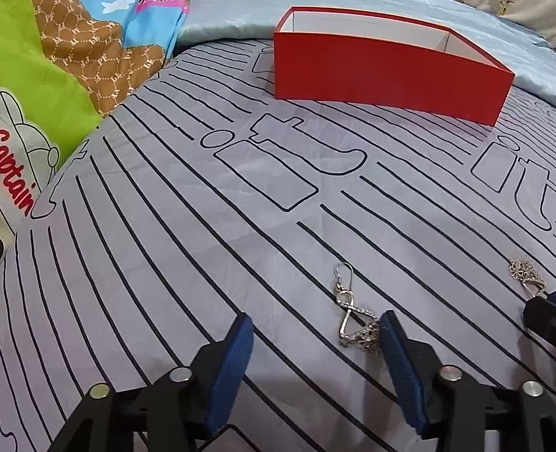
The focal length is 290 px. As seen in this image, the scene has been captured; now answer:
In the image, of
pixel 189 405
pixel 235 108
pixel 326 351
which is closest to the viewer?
pixel 189 405

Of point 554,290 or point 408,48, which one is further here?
point 408,48

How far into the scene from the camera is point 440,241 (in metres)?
0.15

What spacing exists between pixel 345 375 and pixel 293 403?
2.5 cm

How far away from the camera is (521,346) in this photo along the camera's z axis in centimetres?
10.3

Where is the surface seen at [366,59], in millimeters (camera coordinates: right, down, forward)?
(69, -140, 207)

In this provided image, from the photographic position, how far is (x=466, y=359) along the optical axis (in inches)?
4.11

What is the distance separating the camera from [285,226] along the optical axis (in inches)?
6.23

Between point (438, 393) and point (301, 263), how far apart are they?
92mm

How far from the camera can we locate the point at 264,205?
16.8 cm

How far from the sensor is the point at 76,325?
0.12m

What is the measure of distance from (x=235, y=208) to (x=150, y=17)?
452 millimetres

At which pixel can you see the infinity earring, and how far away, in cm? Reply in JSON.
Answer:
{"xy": [348, 312], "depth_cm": 12.6}

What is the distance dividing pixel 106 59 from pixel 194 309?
407mm

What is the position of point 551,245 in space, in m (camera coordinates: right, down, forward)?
(0.189, 0.011, 0.137)

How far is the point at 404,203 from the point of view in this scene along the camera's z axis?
0.542ft

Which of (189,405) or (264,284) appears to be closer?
(189,405)

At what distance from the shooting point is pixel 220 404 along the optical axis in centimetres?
7.2
